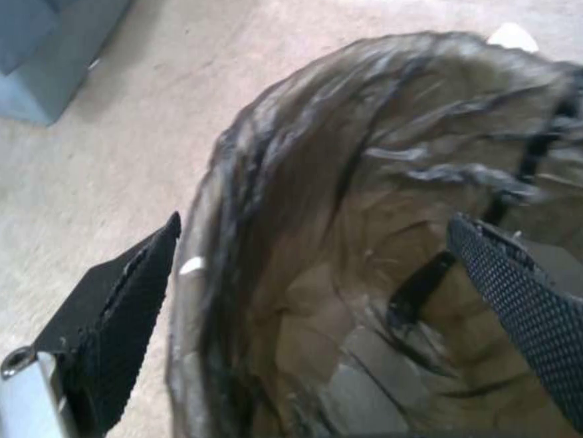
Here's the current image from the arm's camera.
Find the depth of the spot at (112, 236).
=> 0.435 m.
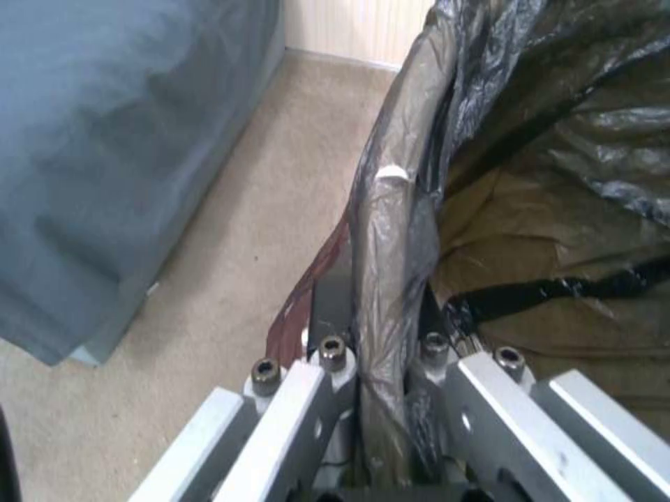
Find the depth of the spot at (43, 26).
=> 0.361 m.
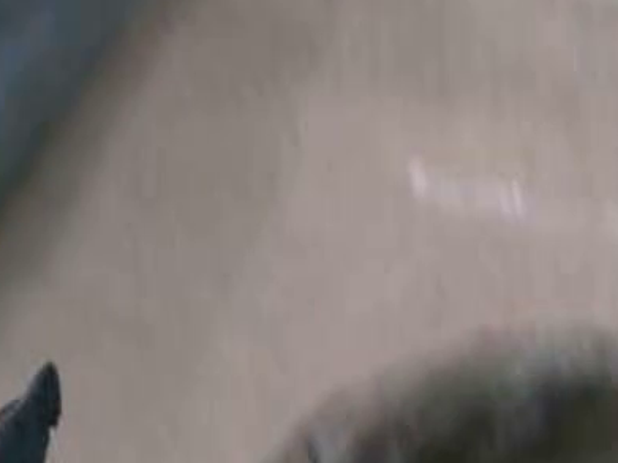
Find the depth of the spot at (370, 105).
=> 0.891 m.
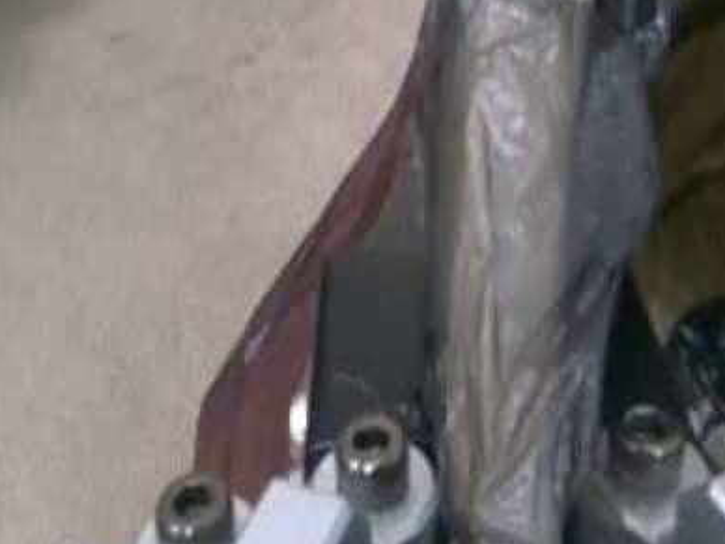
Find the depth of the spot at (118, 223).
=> 0.557 m.
